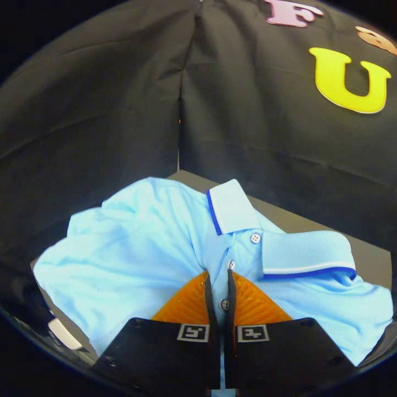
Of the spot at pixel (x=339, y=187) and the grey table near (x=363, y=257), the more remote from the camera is the spot at pixel (x=339, y=187).
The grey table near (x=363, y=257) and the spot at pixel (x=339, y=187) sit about 559 millimetres from each other.
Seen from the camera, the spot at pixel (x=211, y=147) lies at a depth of 748 millimetres.
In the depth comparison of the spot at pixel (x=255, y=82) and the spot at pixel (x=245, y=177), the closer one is the spot at pixel (x=255, y=82).
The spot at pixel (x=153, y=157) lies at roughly 719 millimetres from the camera.
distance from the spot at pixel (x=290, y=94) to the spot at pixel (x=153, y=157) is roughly 615 millimetres
